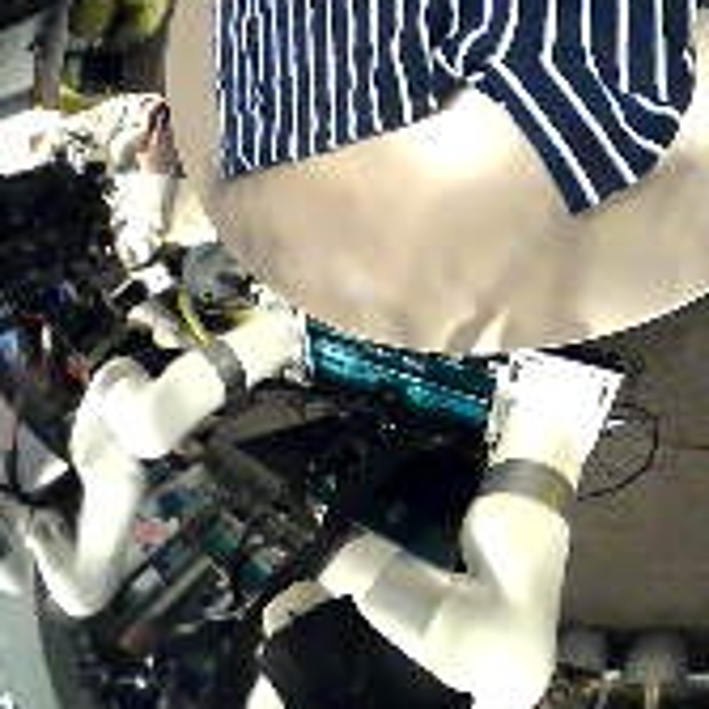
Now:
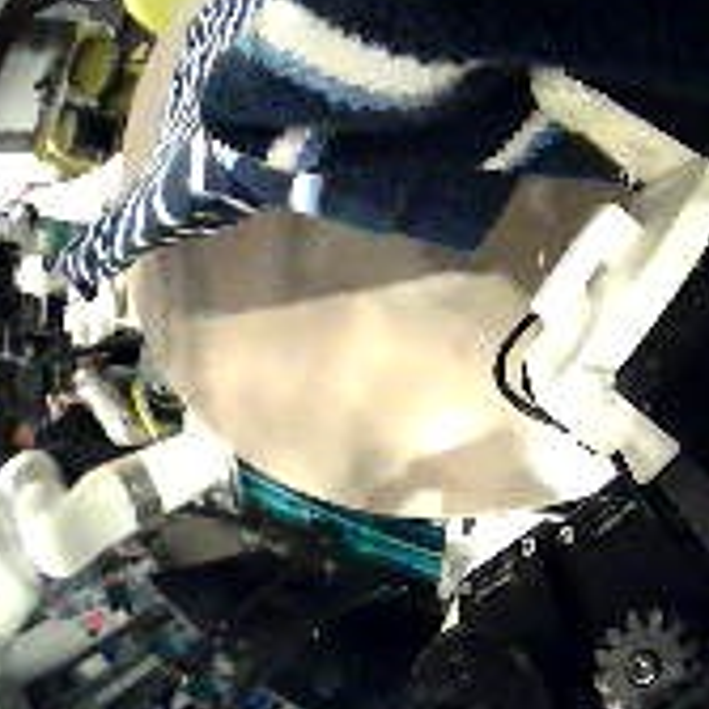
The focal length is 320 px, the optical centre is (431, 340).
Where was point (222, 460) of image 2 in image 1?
[295, 333]
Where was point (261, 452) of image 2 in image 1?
[344, 315]
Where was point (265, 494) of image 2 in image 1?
[332, 364]
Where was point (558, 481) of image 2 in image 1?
[591, 321]
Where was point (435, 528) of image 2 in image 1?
[486, 378]
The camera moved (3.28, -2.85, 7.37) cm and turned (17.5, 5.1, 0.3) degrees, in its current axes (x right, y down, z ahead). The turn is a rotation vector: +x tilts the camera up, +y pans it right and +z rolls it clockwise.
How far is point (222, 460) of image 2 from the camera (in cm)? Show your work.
In image 1: (295, 333)
Lens distortion: too large to triangulate
Estimated depth ≈ 40.5 cm
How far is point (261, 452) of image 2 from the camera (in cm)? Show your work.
In image 1: (344, 315)
Lens distortion: too large to triangulate
Estimated depth ≈ 29.3 cm
